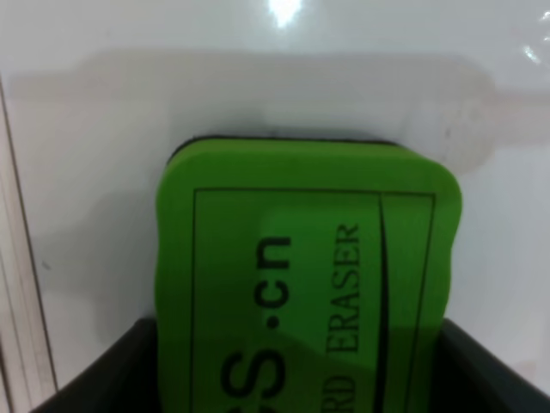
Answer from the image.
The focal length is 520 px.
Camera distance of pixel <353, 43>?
12 cm
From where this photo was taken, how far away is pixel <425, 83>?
12 cm
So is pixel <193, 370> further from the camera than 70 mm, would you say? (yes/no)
yes
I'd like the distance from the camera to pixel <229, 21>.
11 cm
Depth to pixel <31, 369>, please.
13 cm
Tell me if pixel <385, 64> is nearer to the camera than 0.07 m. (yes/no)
no
